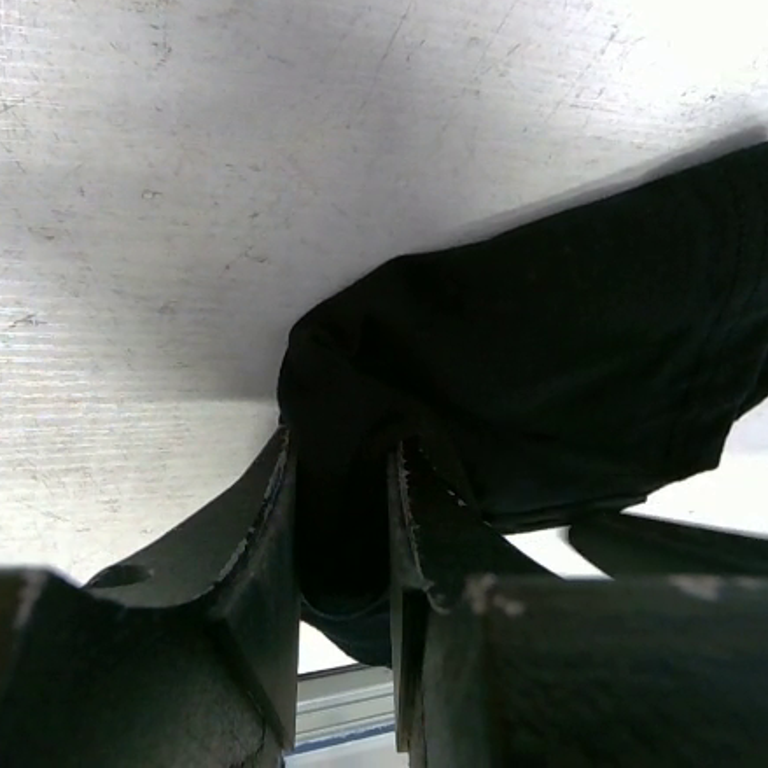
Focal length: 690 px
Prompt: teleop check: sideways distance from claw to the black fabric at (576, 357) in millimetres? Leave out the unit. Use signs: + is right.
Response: 51

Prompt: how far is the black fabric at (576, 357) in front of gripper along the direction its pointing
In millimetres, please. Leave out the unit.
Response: 19

